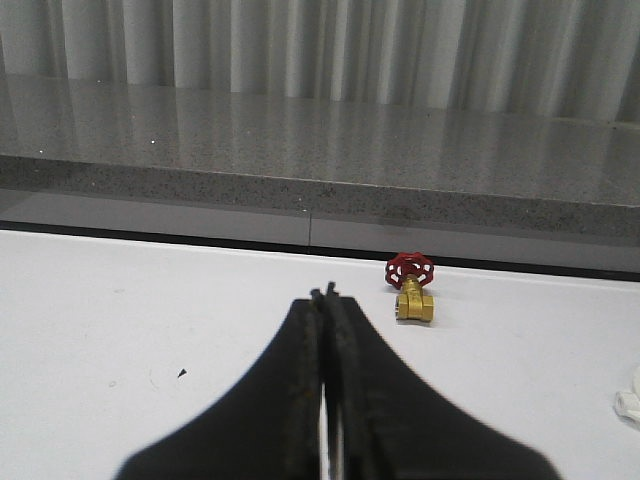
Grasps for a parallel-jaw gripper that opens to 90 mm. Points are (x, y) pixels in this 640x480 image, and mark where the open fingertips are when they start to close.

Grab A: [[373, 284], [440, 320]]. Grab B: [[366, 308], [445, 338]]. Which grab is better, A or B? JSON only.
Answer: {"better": "A", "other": "slips"}

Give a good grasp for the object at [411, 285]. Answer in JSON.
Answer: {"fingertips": [[368, 271], [450, 282]]}

